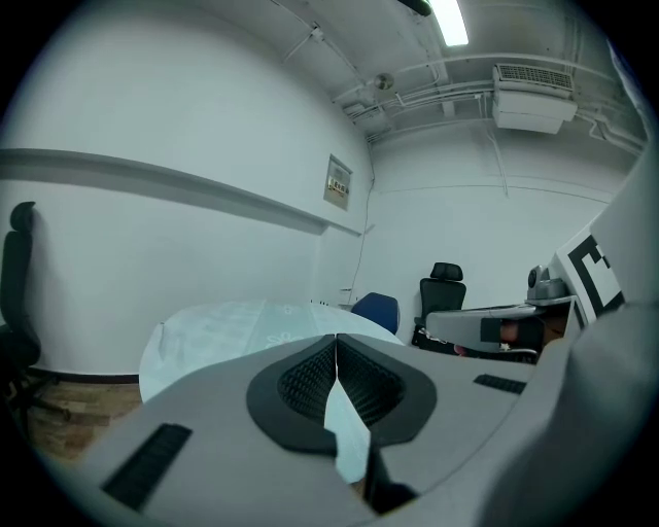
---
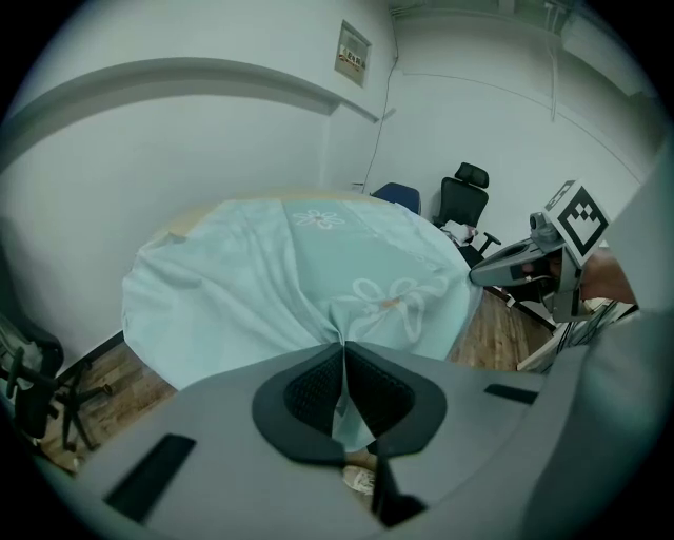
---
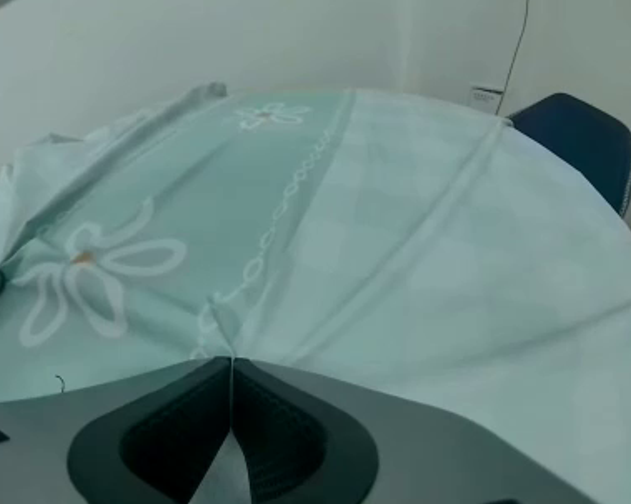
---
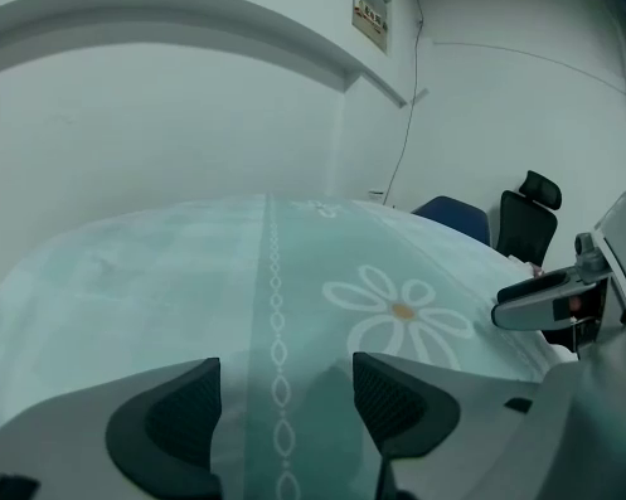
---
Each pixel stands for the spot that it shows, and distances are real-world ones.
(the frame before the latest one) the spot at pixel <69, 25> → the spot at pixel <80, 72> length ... 0.18 metres.
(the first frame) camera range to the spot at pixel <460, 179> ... 1.33 metres.
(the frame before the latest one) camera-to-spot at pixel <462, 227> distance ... 0.19 metres.
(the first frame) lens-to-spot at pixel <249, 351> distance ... 0.42 metres.
